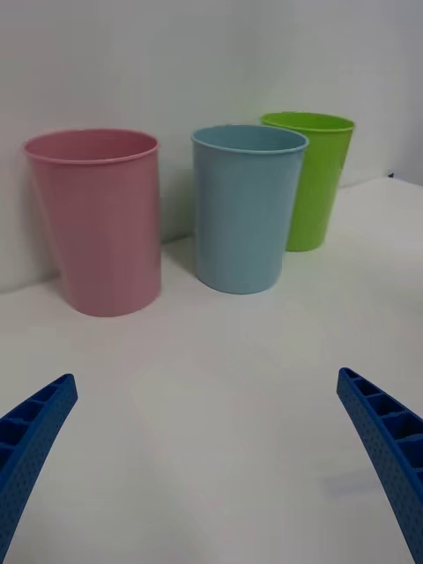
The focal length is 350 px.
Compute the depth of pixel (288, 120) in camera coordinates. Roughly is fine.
About 0.65 m from the camera.

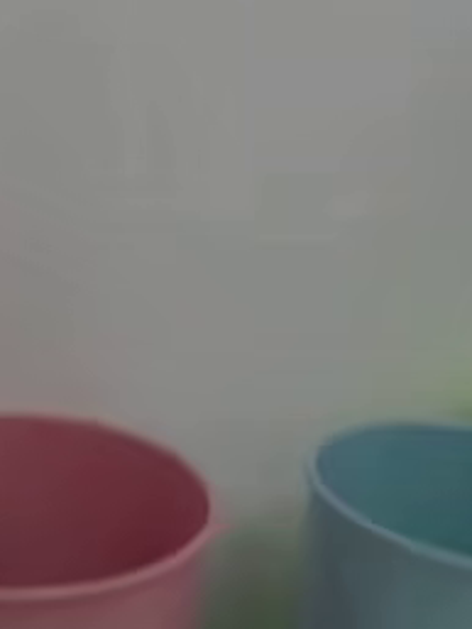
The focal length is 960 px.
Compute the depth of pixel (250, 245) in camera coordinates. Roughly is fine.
About 0.50 m from the camera.

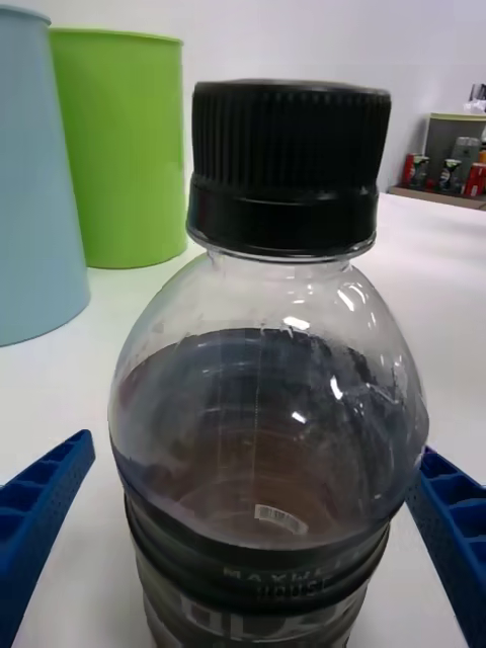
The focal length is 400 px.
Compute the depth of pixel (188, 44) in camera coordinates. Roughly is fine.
About 0.57 m from the camera.

